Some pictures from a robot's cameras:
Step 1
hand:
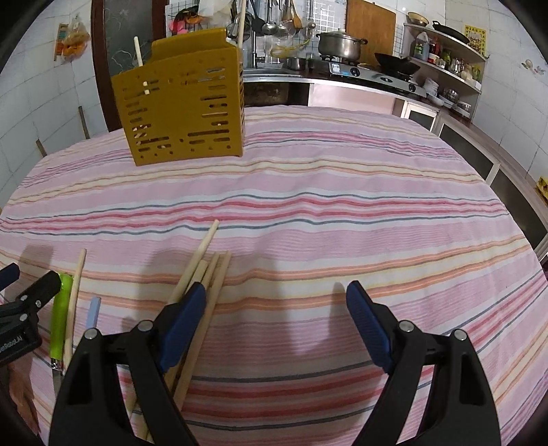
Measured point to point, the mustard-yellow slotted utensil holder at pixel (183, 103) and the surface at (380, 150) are 10 inches apart.
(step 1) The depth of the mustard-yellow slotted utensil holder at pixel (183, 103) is 7 inches.
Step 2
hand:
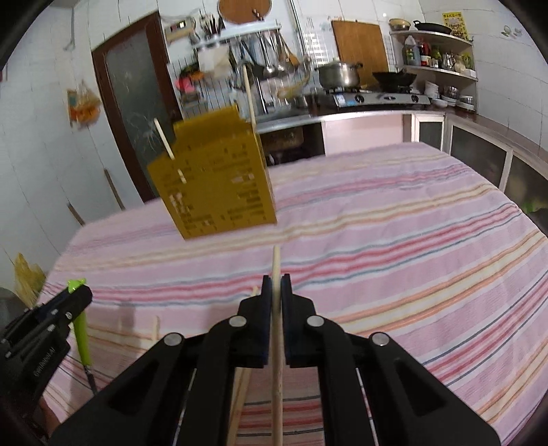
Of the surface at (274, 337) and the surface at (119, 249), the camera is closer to the surface at (274, 337).
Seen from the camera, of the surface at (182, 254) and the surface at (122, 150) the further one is the surface at (122, 150).
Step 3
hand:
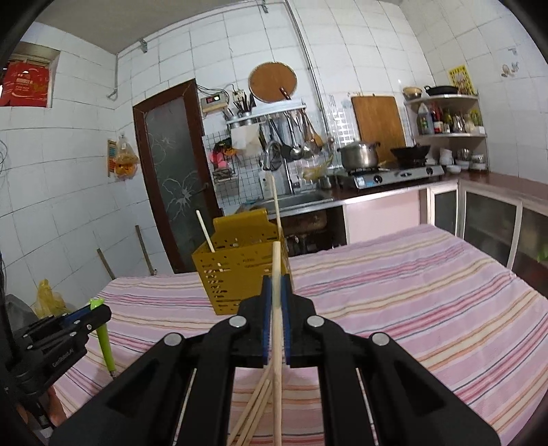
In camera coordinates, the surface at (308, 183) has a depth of 61 inches.
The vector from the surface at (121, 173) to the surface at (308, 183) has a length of 63 inches.
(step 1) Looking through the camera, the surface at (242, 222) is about 6 inches away.
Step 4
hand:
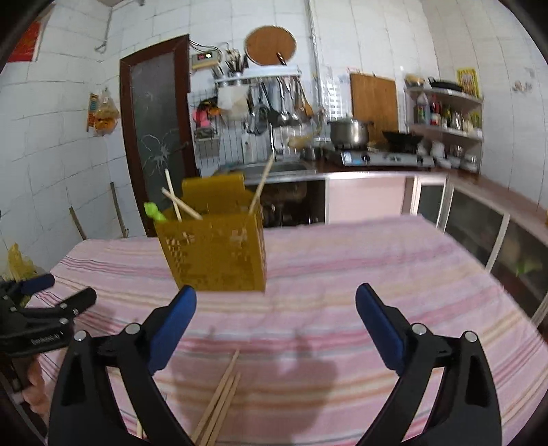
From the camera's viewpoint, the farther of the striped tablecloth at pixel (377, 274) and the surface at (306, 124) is the surface at (306, 124).
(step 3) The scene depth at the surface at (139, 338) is 12 inches.
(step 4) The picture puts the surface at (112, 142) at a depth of 52 inches.
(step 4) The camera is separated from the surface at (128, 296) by 12 inches.
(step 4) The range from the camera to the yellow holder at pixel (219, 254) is 11 inches.
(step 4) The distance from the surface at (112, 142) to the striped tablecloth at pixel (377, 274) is 79 inches.
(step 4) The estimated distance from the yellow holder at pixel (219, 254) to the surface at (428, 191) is 53 inches.
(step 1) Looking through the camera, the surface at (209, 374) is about 3 inches away.
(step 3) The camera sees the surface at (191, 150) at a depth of 60 inches.
